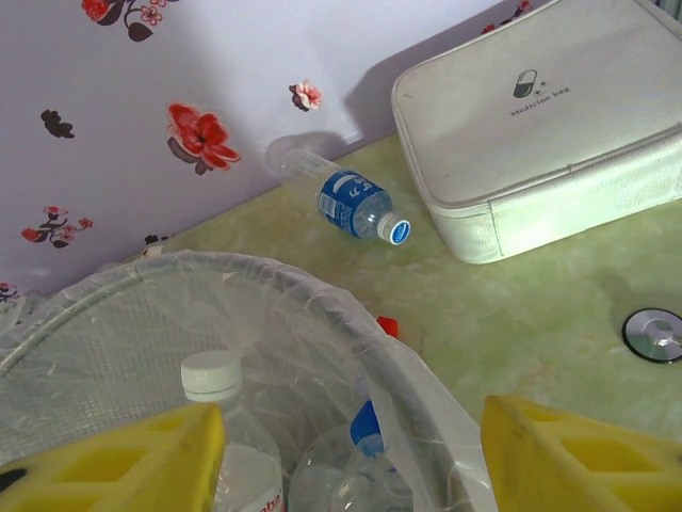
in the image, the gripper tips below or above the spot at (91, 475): above
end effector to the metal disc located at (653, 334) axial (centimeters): 20.1
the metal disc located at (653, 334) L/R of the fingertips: right
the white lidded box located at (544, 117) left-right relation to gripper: right
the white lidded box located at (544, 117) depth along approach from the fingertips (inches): 12.4
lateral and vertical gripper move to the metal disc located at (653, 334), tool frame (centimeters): right 24.4, then down 12.0
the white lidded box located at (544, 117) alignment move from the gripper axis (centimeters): right 17.6, then up 3.1
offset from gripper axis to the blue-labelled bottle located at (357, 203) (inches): right 0.5, then down 2.6
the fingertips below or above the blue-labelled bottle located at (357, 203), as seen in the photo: below
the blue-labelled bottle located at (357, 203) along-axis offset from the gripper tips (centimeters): 36.8
